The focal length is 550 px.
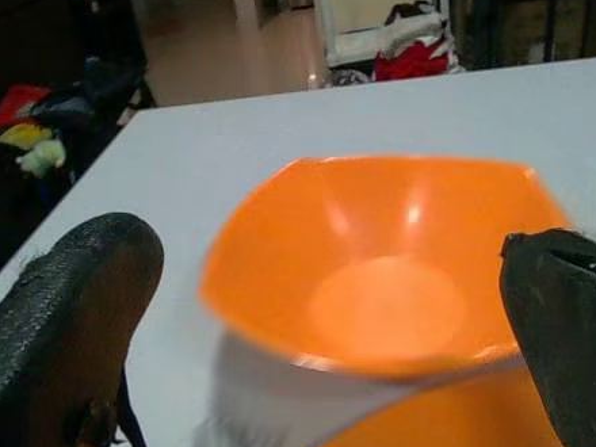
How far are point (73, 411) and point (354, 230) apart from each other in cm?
32.1

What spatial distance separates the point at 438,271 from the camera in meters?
0.350

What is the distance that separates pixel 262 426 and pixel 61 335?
0.758ft

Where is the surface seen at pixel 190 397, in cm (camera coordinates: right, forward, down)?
(-5.8, 30.0, 9.4)

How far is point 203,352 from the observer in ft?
1.069

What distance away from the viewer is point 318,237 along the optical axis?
0.373 m

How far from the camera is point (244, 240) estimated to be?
33.4cm

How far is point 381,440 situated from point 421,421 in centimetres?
2.0

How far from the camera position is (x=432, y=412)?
244 millimetres

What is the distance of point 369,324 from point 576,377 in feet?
0.821

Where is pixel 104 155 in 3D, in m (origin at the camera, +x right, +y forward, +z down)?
(-0.225, 0.631, -0.080)

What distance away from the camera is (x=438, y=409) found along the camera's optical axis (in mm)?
244

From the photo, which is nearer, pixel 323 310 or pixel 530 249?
pixel 530 249

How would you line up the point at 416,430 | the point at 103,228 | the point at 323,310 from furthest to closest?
1. the point at 323,310
2. the point at 416,430
3. the point at 103,228

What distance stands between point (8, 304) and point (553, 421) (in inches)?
3.15

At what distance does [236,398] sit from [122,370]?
22.1cm

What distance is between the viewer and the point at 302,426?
0.900ft

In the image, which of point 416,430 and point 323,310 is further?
point 323,310

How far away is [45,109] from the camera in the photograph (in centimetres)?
121.2

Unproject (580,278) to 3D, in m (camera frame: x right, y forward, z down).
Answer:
(0.039, 0.078, 0.008)

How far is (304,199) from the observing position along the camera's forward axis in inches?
14.78

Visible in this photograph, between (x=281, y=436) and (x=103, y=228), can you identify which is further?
(x=281, y=436)

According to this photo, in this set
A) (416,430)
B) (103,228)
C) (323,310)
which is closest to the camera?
(103,228)
